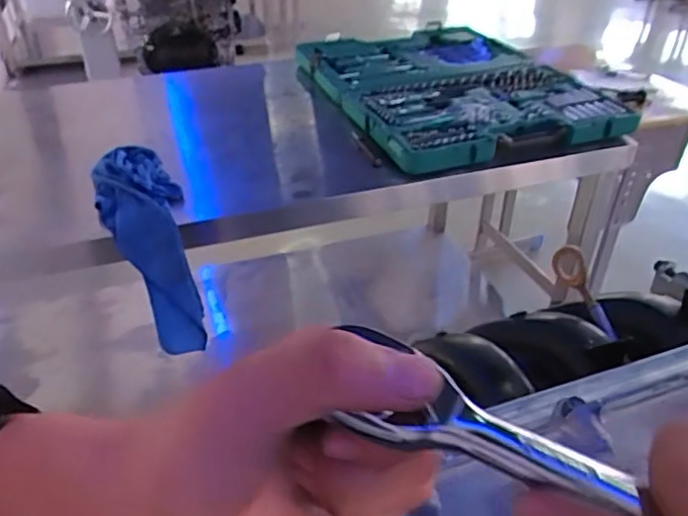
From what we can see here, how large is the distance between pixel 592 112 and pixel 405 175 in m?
0.44

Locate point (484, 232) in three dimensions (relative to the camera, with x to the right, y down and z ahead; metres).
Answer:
(0.475, -0.085, 2.037)

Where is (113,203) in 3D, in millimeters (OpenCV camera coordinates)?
(-390, -93, 1021)

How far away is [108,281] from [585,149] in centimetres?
148.8

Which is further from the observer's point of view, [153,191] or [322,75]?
[322,75]

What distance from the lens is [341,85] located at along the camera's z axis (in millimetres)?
1379

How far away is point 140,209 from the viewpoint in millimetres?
1028

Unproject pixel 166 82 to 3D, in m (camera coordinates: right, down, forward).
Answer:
(-0.497, -0.492, 1.694)

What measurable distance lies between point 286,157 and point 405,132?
25.7 cm

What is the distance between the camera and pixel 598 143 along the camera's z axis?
1188mm

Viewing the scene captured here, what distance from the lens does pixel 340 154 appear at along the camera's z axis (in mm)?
1271

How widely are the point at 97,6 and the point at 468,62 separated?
1.81 metres

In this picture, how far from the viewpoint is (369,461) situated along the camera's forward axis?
0.589ft

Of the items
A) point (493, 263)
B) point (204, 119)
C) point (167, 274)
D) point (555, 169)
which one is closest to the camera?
point (167, 274)

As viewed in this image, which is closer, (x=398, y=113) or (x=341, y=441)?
(x=341, y=441)

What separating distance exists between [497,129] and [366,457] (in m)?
1.07

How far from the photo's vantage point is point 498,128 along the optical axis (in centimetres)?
117.0

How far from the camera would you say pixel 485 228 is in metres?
2.02

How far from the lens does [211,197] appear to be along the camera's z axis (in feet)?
4.70

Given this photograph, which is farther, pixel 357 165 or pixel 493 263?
pixel 493 263

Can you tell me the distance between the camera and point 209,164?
1472mm

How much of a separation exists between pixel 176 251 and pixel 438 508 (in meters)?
0.84

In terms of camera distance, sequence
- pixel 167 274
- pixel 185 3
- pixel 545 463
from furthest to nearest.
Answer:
pixel 185 3, pixel 167 274, pixel 545 463
